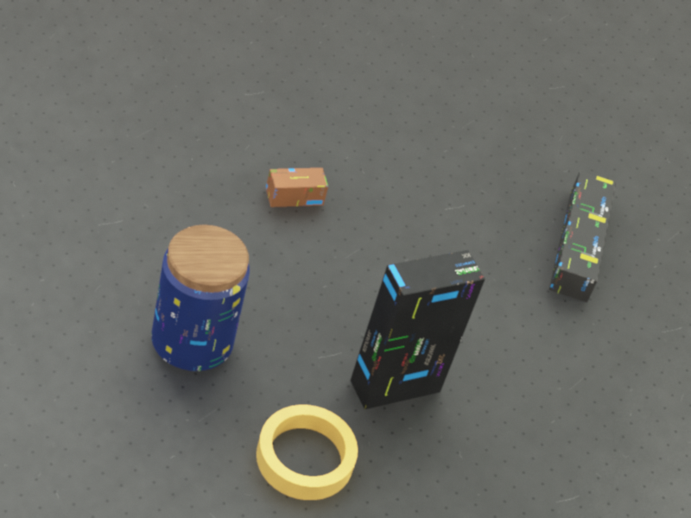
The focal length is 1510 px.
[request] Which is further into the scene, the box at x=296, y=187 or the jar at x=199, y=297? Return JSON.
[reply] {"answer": "box"}
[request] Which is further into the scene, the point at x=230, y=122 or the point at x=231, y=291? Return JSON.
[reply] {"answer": "point at x=230, y=122"}
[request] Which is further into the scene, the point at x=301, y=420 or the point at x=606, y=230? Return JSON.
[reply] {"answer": "point at x=606, y=230"}
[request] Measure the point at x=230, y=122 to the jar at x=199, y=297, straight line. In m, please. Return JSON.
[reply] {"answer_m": 0.42}
